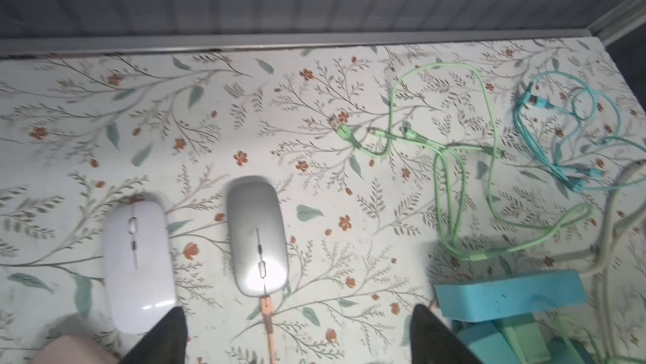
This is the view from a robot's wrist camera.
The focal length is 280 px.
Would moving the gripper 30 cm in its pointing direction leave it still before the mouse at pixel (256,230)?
No.
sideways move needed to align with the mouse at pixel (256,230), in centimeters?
4 to the left
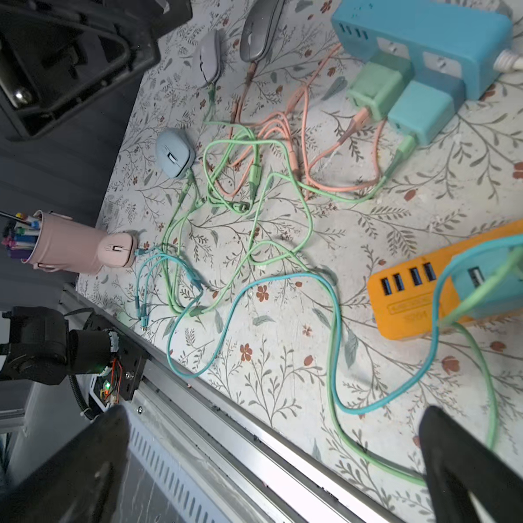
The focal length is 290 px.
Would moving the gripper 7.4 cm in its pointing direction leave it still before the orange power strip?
Yes.
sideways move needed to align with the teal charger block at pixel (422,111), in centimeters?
12 to the right
